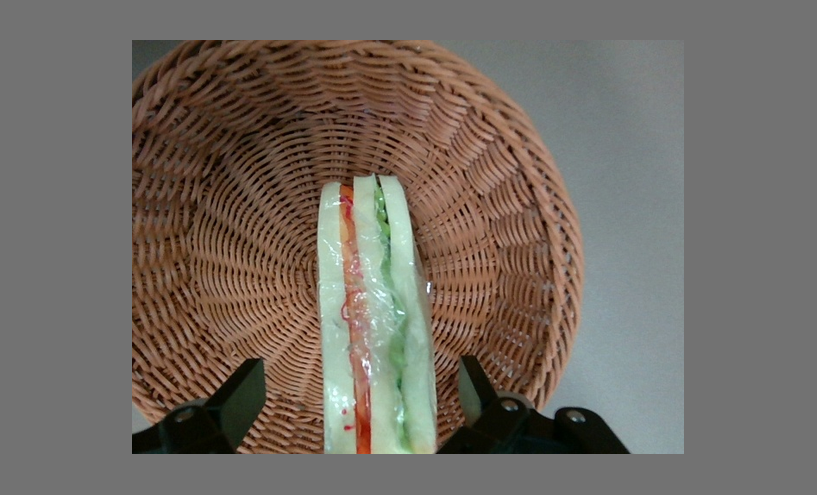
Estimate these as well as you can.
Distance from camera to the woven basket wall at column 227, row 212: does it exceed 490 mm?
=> no
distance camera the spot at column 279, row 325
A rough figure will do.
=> approx. 240 mm
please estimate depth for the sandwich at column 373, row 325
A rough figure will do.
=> approx. 146 mm
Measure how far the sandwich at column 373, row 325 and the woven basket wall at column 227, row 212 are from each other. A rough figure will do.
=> approx. 143 mm
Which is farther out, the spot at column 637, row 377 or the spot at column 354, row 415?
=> the spot at column 637, row 377
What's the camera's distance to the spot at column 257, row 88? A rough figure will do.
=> approx. 186 mm
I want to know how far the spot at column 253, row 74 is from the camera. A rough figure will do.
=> approx. 178 mm
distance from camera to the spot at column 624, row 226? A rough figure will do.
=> approx. 230 mm
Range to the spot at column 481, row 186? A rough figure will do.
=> approx. 207 mm
